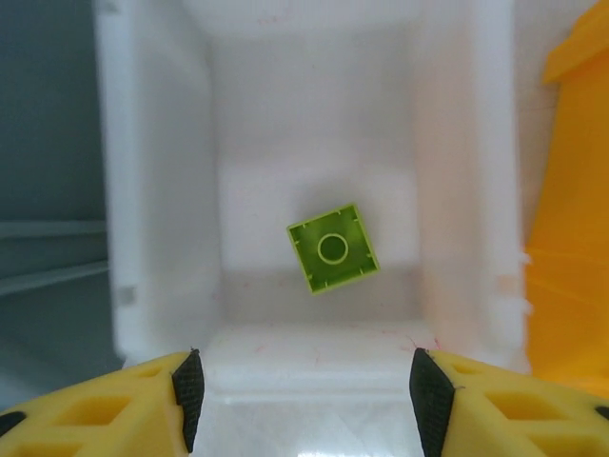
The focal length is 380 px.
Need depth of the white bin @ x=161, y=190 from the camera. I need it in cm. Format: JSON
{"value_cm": 12.8}

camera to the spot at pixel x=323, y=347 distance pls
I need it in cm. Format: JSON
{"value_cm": 15.8}

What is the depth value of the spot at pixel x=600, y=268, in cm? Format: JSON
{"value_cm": 10.4}

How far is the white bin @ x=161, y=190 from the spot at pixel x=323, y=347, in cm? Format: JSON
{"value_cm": 9.1}

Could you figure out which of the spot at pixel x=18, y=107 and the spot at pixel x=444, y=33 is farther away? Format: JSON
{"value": "spot at pixel x=18, y=107"}

